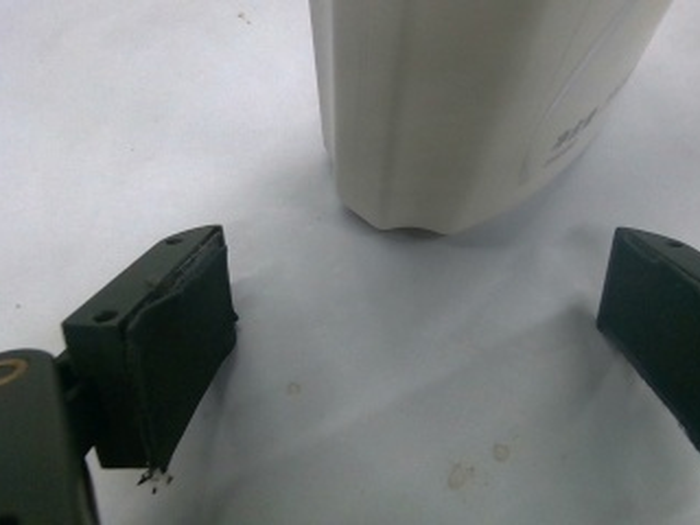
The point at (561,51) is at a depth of 7 cm.
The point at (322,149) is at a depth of 13 cm.
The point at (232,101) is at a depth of 13 cm.
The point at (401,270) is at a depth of 11 cm.
